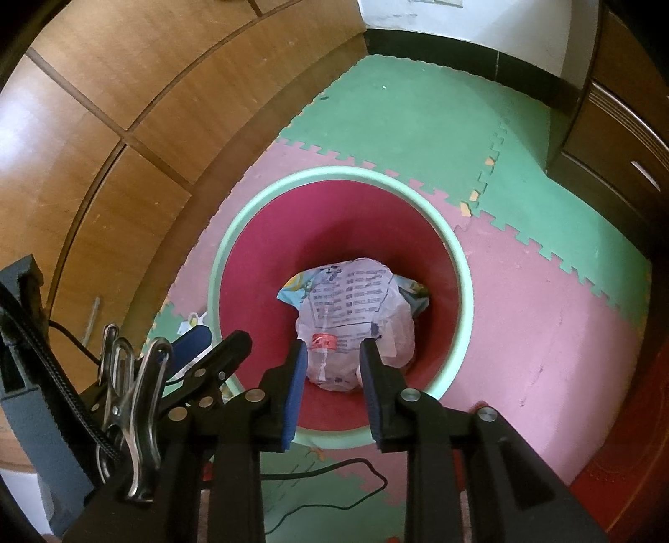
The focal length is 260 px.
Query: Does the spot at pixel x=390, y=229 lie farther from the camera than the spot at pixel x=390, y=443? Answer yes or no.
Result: Yes
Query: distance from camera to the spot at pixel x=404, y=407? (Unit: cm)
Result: 7.3
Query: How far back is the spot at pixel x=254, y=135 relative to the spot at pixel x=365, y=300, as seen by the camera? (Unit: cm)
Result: 29.8
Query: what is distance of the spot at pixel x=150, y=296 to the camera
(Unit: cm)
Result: 56.3
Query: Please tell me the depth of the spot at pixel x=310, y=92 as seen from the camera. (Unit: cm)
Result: 64.0
